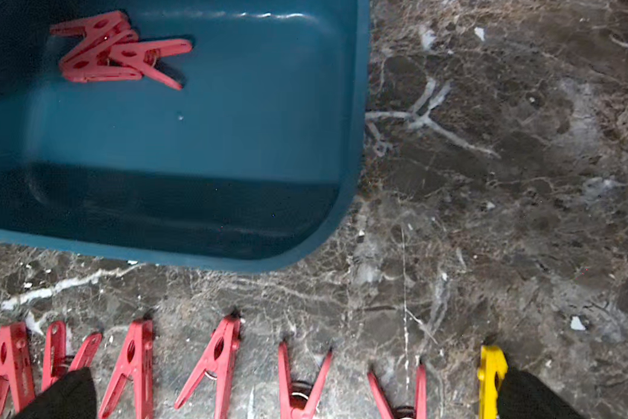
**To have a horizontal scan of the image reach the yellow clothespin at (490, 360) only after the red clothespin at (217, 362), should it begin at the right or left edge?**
left

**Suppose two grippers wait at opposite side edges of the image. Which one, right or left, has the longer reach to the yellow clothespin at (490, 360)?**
left

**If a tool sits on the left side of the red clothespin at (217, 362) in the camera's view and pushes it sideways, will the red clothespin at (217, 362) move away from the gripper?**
no

